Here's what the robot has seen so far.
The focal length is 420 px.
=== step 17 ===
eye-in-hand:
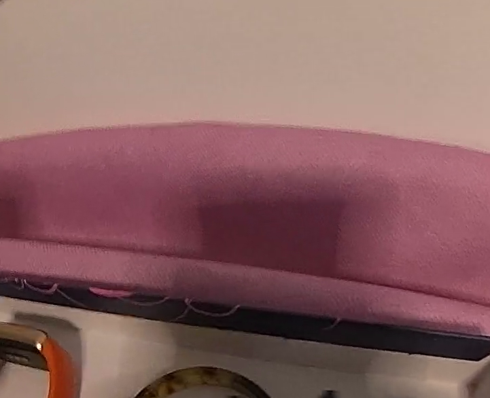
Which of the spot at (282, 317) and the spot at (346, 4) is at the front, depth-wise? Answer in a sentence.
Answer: The spot at (282, 317) is in front.
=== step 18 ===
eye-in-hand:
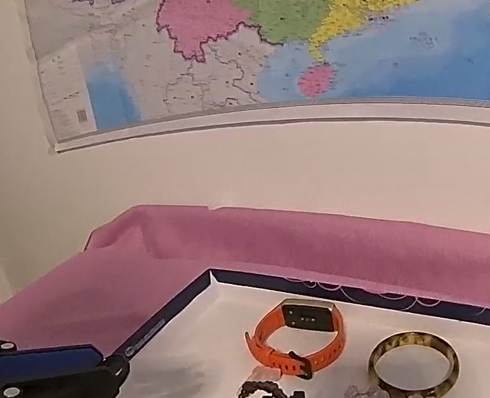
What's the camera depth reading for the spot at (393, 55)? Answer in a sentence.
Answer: It's 318 millimetres away.
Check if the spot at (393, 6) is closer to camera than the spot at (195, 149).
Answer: yes
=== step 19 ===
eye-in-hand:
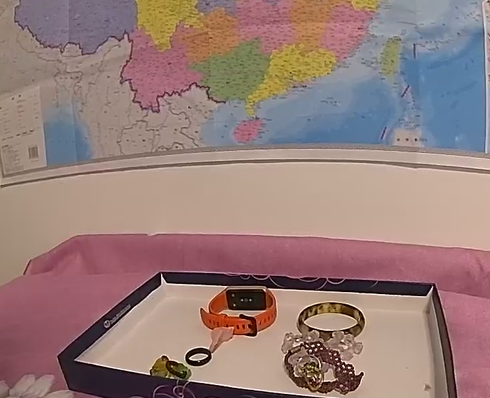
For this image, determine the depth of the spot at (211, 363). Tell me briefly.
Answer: Roughly 325 millimetres.
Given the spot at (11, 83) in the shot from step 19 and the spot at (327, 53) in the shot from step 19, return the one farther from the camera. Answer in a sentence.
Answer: The spot at (11, 83) in the shot from step 19 is farther.
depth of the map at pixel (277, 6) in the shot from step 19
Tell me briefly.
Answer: Approximately 467 millimetres.
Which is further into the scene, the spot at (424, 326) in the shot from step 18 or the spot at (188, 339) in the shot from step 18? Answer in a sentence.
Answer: The more distant is the spot at (188, 339) in the shot from step 18.
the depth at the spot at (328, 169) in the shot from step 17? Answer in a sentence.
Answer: The spot at (328, 169) in the shot from step 17 sits about 182 millimetres away.
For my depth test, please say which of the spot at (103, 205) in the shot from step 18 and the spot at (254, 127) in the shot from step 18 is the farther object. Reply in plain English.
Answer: Looks like the spot at (103, 205) in the shot from step 18.
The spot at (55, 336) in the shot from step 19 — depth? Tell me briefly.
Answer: Roughly 398 millimetres.
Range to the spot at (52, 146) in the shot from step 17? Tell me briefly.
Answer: Maybe 234 millimetres.
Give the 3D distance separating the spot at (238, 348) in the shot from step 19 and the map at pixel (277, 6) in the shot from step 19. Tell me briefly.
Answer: About 387 millimetres apart.
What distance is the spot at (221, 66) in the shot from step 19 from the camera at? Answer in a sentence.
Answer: Its depth is about 507 millimetres.
